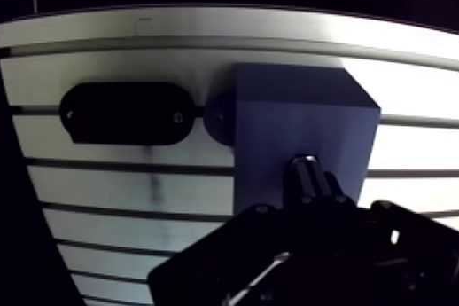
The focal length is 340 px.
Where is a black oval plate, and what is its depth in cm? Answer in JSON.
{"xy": [126, 113], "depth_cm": 22.6}
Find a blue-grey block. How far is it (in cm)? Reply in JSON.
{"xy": [303, 105], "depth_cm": 16.4}
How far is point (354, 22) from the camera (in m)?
0.209
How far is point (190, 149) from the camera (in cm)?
25.5
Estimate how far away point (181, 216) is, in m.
0.293
